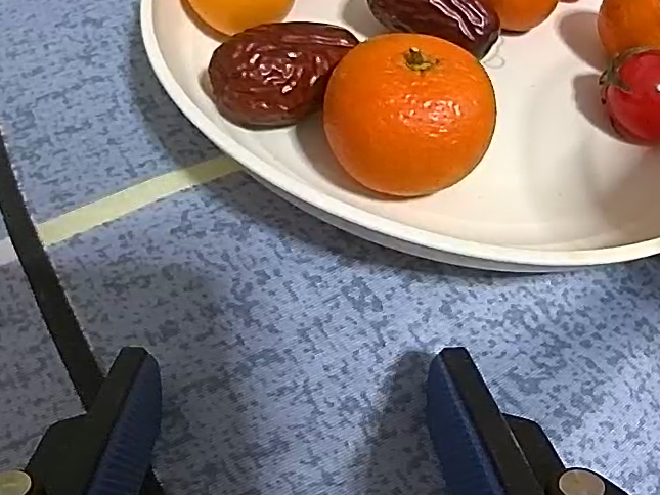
<question>For a viewer looking at a mirror reflection of this photo, which item sits on the left-hand side, the date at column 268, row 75 or the biggest orange at column 409, row 107?</question>
<answer>The biggest orange.</answer>
<question>A mislabeled point sits on the date although it was supposed to mark the biggest orange at column 409, row 107. Is the mistake an offset to the left or right?</question>
<answer>Left.</answer>
<question>Splitting the photo down the middle, which half would be safe to throw away if the part of the white plate at column 558, row 194 is needed, left or right?</question>
<answer>Left.</answer>
